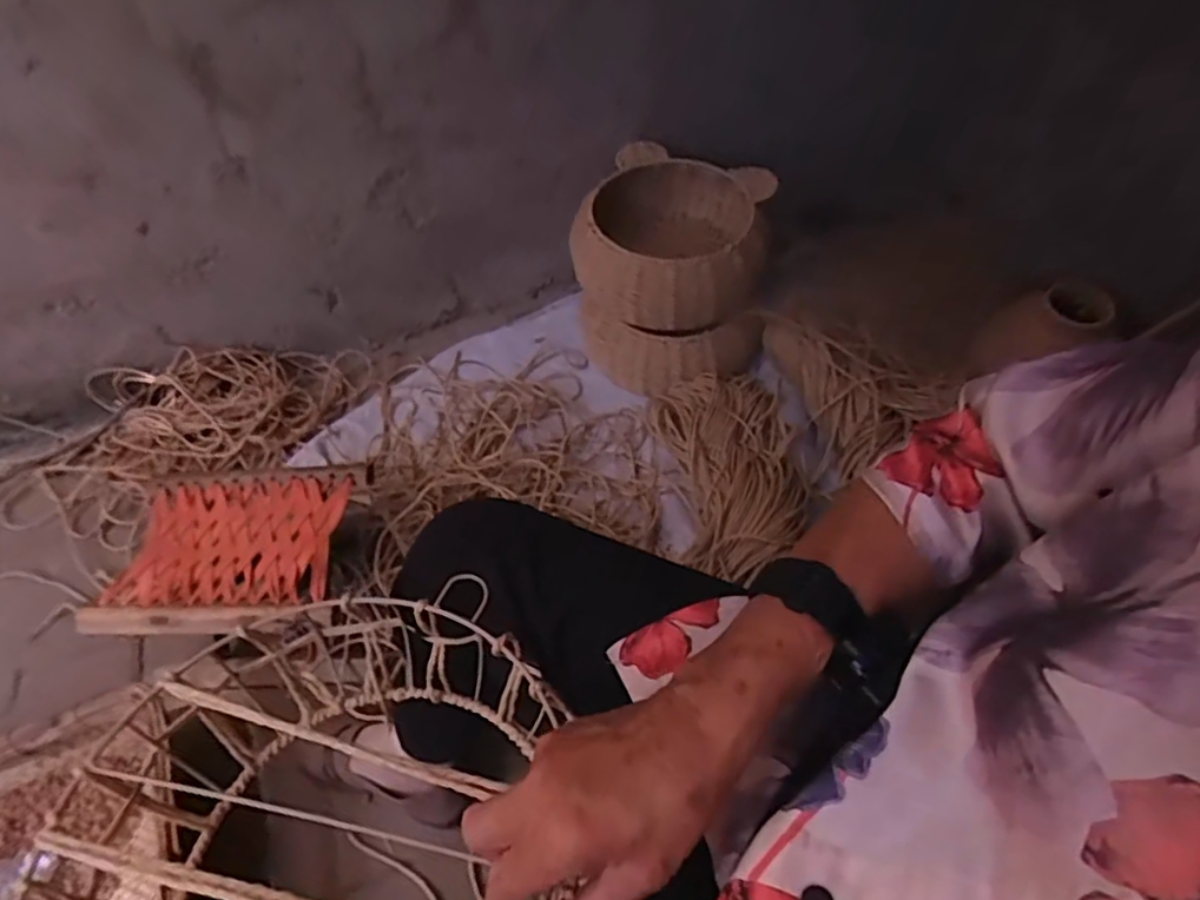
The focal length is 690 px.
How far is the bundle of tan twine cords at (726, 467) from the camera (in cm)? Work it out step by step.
Opposite edges: (700, 378), (751, 577)
Real span ≈ 30.2 cm
Span in the image = √((751 - 700)² + (577 - 378)²) = 205 px
Depth = focal length × real span / span in the image = 690 × 30.2 / 205 = 101.6 cm
